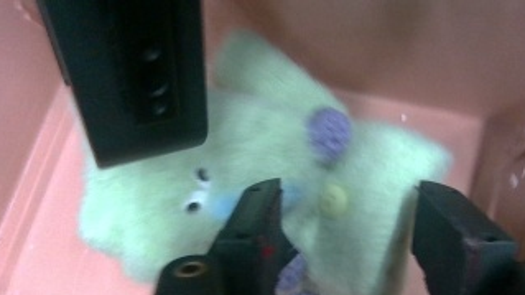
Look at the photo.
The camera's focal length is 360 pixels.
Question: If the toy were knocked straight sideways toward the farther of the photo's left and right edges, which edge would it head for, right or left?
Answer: Left

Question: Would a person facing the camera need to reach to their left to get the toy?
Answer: Yes

